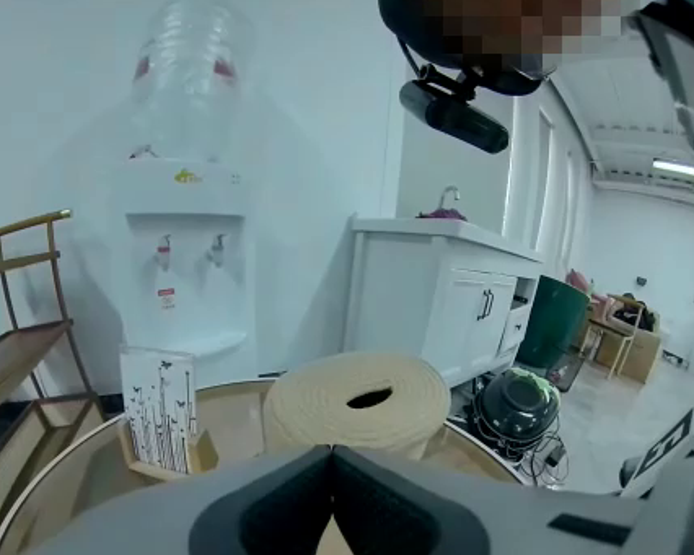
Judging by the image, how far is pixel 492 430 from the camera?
2.415 ft

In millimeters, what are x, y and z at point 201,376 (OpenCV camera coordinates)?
(-328, 216, 464)

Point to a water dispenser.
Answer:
(186, 246)

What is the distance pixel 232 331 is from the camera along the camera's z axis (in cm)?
53.5

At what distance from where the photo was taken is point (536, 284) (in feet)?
3.968

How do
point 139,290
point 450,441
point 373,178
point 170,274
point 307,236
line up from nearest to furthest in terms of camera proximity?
point 450,441 < point 139,290 < point 170,274 < point 307,236 < point 373,178

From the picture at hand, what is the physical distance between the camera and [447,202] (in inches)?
49.45

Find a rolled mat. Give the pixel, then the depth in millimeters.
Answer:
(357,402), 239 millimeters

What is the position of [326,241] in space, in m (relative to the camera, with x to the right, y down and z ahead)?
(-0.083, -0.150, 1.027)

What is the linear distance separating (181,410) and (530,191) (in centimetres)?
264.4

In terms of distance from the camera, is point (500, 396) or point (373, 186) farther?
point (373, 186)

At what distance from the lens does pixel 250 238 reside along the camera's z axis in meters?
0.533

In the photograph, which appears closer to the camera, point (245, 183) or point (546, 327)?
point (245, 183)

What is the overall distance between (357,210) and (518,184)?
1.814 metres

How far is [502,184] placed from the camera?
73.97 inches

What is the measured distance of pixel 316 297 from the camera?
1.048m

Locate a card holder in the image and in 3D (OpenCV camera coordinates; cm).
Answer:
(158, 409), at (-17.9, 12.0, 17.3)

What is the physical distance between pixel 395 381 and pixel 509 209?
237.0cm

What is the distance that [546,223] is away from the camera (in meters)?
2.451

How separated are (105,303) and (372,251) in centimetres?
103.7
